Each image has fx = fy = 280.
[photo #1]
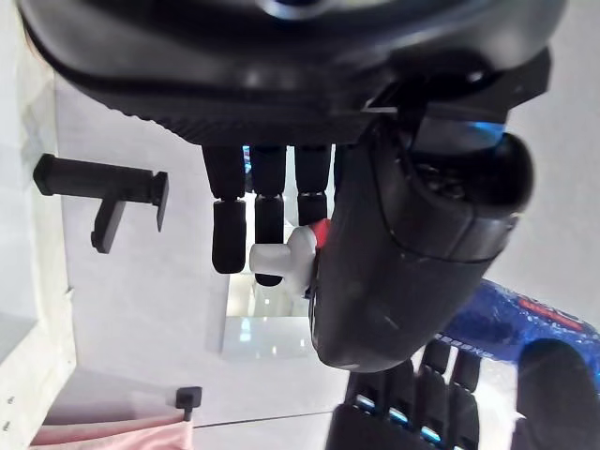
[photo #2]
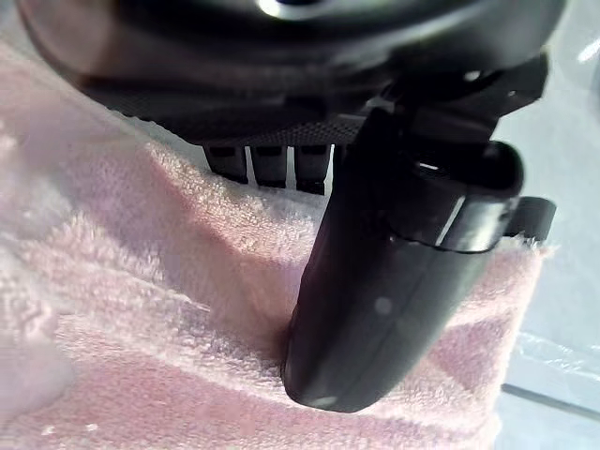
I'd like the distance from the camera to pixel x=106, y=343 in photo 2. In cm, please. 8.8
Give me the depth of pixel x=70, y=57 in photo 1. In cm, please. 4.5
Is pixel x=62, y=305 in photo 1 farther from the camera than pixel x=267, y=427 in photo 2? yes
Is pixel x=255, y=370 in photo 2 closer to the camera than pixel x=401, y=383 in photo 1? yes
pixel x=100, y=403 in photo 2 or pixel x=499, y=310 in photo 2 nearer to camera pixel x=100, y=403 in photo 2
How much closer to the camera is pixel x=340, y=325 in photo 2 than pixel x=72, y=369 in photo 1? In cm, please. 48.2
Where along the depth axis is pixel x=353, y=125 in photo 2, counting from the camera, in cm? 6.8
